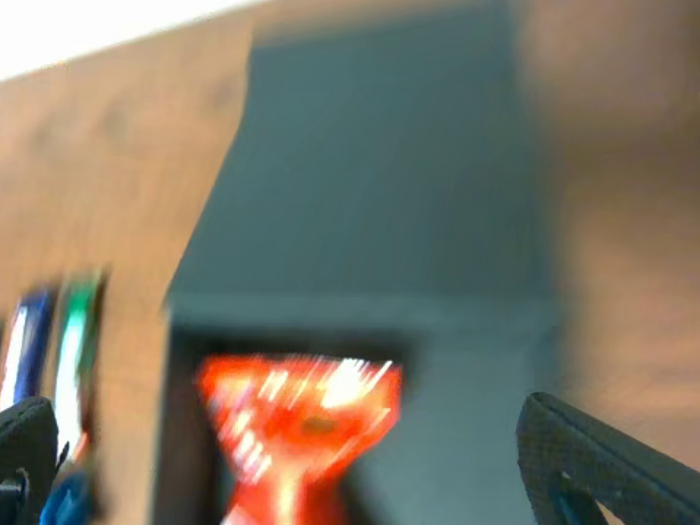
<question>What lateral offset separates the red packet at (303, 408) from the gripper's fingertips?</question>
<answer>1.2cm right</answer>
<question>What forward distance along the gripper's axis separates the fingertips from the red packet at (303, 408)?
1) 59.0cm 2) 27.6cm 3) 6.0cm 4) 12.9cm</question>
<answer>4</answer>
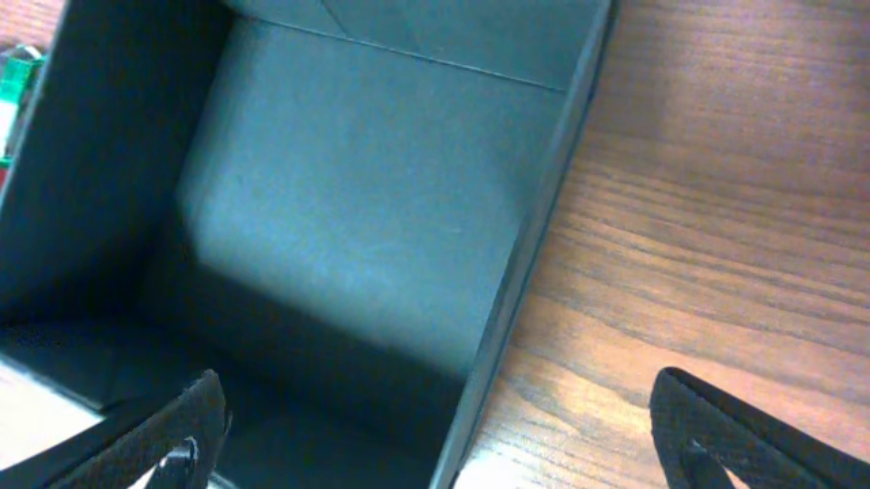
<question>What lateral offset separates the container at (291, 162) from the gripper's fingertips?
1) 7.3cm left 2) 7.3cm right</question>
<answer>1</answer>
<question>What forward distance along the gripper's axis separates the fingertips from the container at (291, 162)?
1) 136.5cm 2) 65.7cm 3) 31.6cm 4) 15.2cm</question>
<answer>4</answer>
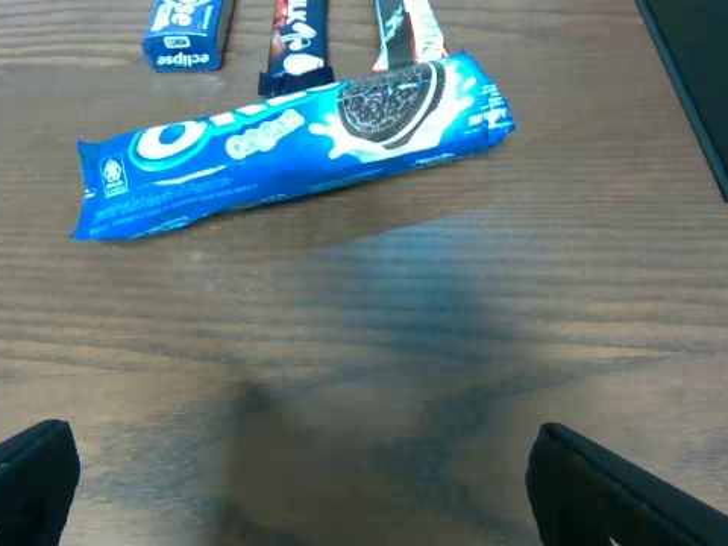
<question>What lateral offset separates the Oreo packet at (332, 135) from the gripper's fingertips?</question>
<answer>1.4cm right</answer>
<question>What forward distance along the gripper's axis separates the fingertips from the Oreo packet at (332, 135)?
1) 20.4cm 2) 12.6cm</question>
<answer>2</answer>
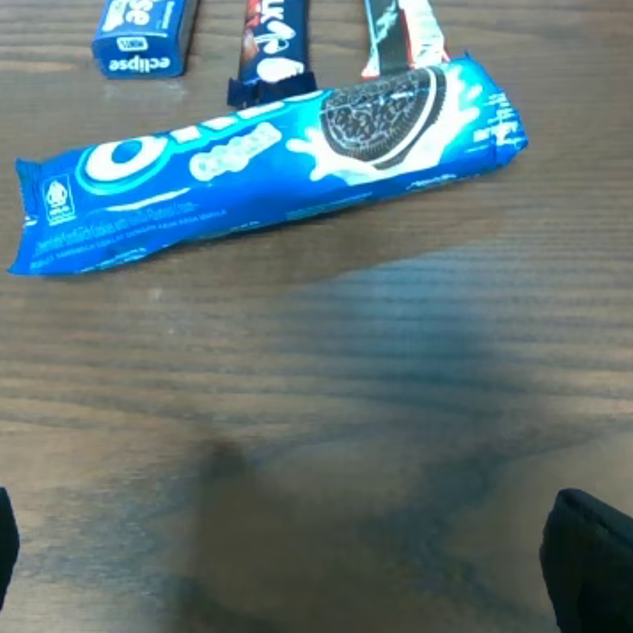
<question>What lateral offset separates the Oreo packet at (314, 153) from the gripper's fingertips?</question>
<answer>1.4cm right</answer>
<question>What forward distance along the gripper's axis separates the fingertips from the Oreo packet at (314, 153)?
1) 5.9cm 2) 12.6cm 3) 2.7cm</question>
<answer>2</answer>
